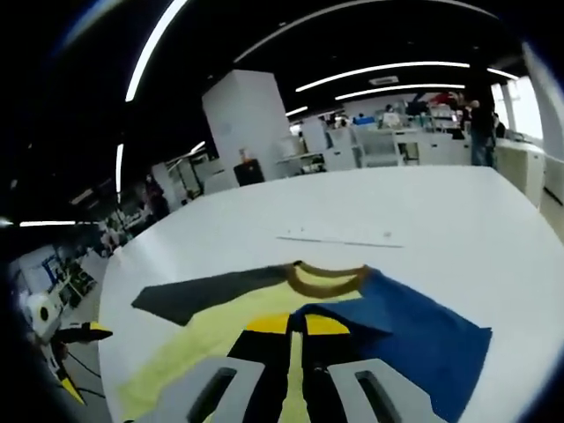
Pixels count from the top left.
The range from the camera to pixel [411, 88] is 148.4 inches.
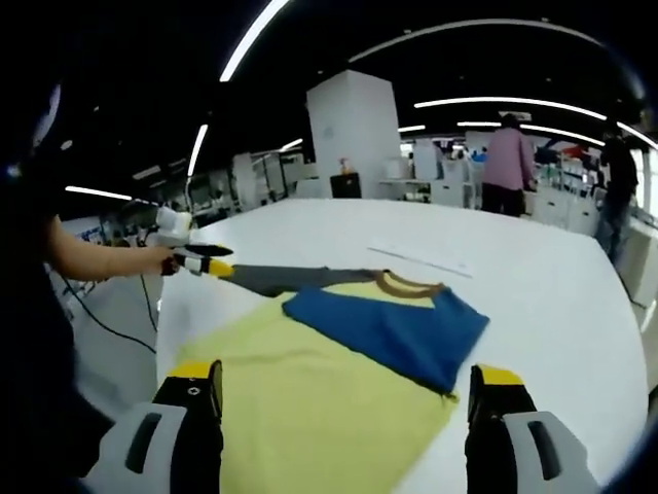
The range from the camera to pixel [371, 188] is 118.0 inches.
